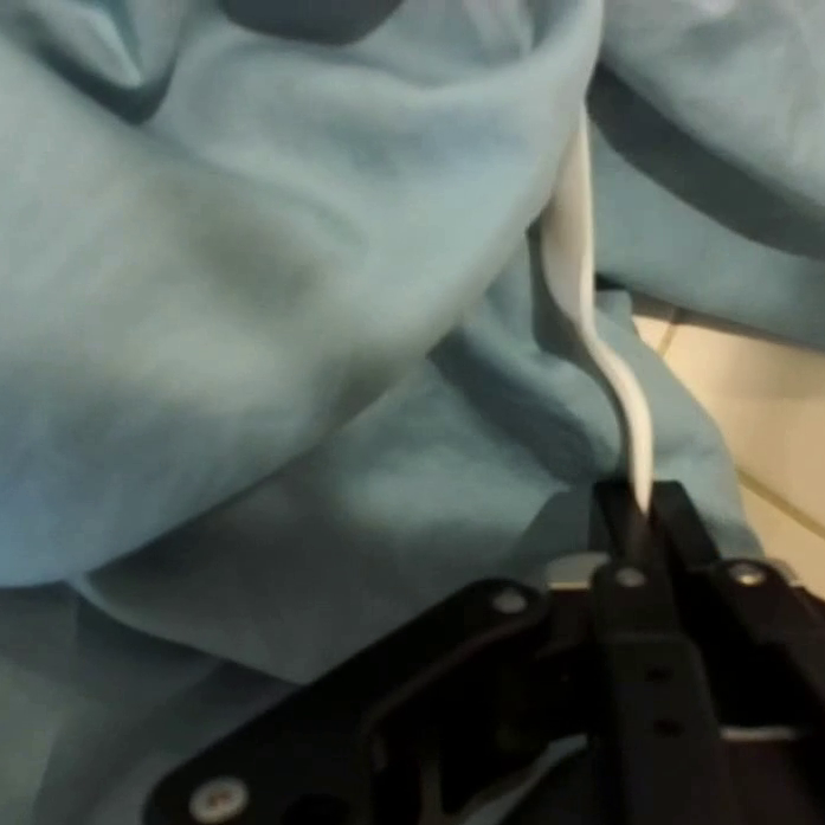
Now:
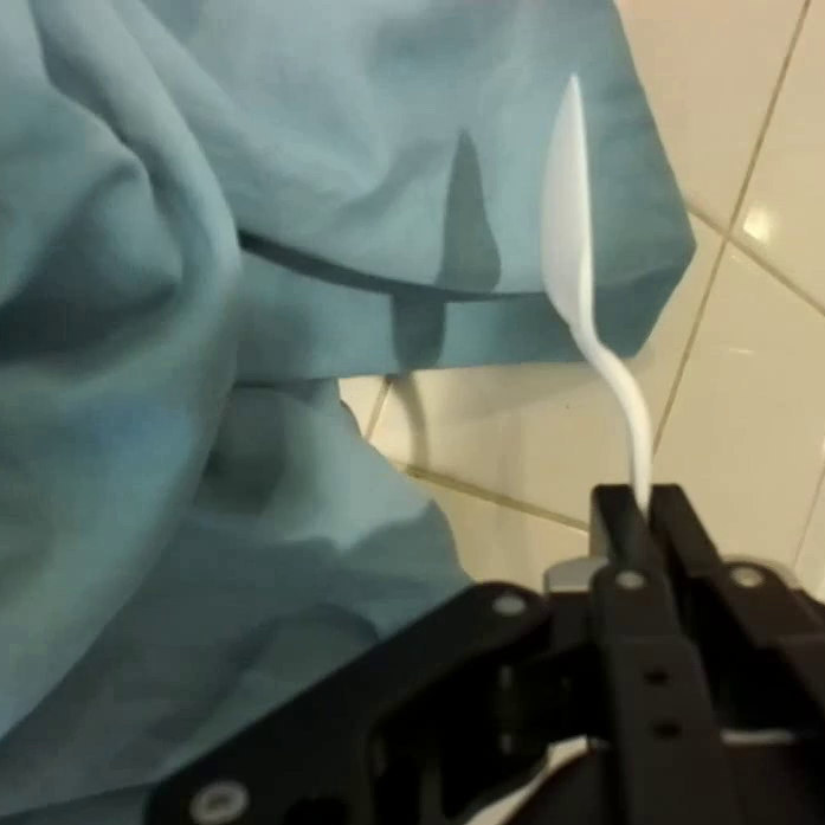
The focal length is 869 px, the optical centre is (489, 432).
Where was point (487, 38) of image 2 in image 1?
out of view
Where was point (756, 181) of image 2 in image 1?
out of view
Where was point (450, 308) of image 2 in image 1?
[751, 247]
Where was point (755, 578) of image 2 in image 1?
on the gripper
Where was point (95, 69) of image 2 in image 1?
out of view
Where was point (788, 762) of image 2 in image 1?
on the gripper
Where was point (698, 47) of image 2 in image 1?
out of view
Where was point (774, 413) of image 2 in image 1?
out of view
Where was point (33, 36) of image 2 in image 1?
out of view
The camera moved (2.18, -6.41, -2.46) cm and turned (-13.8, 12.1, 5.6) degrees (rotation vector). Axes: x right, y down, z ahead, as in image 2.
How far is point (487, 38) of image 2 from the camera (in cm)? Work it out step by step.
Match in image 1: out of view, so can't triangulate
Depth ≈ 17.9 cm
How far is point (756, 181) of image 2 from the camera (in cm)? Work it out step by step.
Match in image 1: out of view, so can't triangulate
Depth ≈ 31.2 cm
